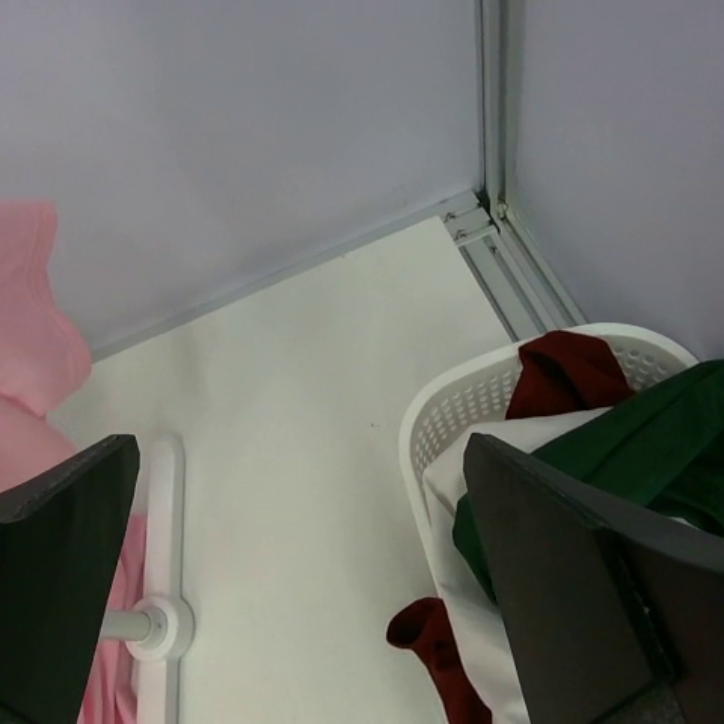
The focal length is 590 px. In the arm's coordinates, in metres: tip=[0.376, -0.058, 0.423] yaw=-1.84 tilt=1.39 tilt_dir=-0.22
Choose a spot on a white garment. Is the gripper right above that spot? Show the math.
White garment: pixel (477, 629)
Spot straight below the gripper: (430, 610)
Offset right in the picture ~ 0.032 m
Offset up in the picture ~ -0.017 m
Picture right, in the arm's axes = (cos(yaw), sin(yaw)) = (cos(-1.84), sin(-1.84)) = (-0.266, -0.964)
Picture up, in the arm's axes = (-sin(yaw), cos(yaw)) = (0.964, -0.266)
Move = offset right * picture right + offset up * picture up = 0.032 * (-0.266, -0.964) + (-0.017) * (0.964, -0.266) = (-0.025, -0.026) m
Target = tip + move = (0.376, -0.058) + (-0.025, -0.026) = (0.351, -0.084) m
Length of the move = sqrt((-0.025)**2 + (-0.026)**2) = 0.036 m
Lined up (within 0.02 m)? 0.036 >= 0.02, so no
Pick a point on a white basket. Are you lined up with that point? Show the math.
White basket: pixel (471, 392)
Spot straight below the gripper: (430, 610)
Offset right in the picture ~ 0.053 m
Offset up in the picture ~ 0.173 m
Picture right, in the arm's axes = (cos(yaw), sin(yaw)) = (cos(-1.84), sin(-1.84)) = (-0.266, -0.964)
Picture up, in the arm's axes = (-sin(yaw), cos(yaw)) = (0.964, -0.266)
Move = offset right * picture right + offset up * picture up = 0.053 * (-0.266, -0.964) + 0.173 * (0.964, -0.266) = (0.153, -0.097) m
Target = tip + move = (0.376, -0.058) + (0.153, -0.097) = (0.529, -0.155) m
Length of the move = sqrt(0.153**2 + (-0.097)**2) = 0.181 m
Lined up (within 0.02 m)? 0.181 >= 0.02, so no
